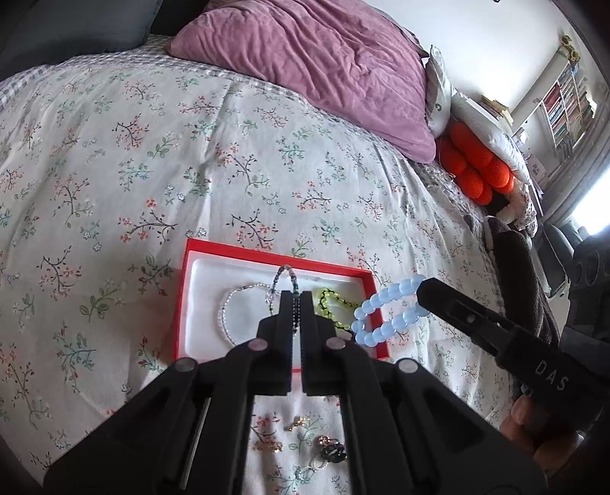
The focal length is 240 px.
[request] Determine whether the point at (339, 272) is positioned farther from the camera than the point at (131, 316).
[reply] yes
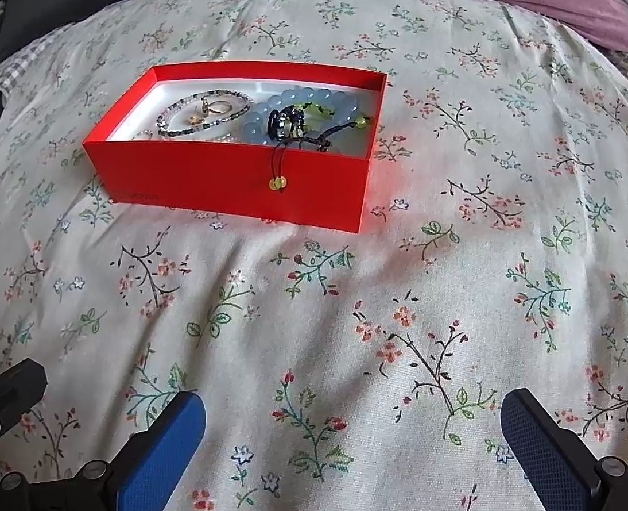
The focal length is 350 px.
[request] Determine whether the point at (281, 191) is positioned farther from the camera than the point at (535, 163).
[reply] no
